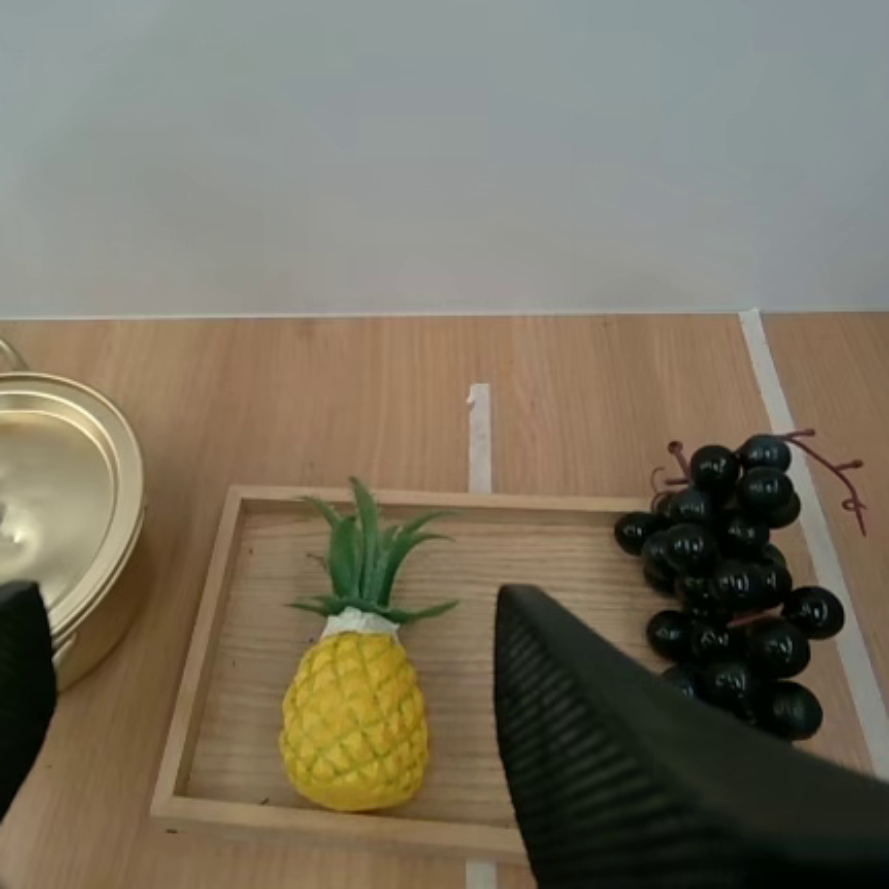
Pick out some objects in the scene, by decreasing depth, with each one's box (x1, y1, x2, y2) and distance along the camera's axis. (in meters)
1. wooden tray: [153, 487, 668, 862]; 0.343 m
2. black grape bunch: [615, 429, 866, 740]; 0.318 m
3. yellow toy pineapple: [278, 479, 456, 813]; 0.291 m

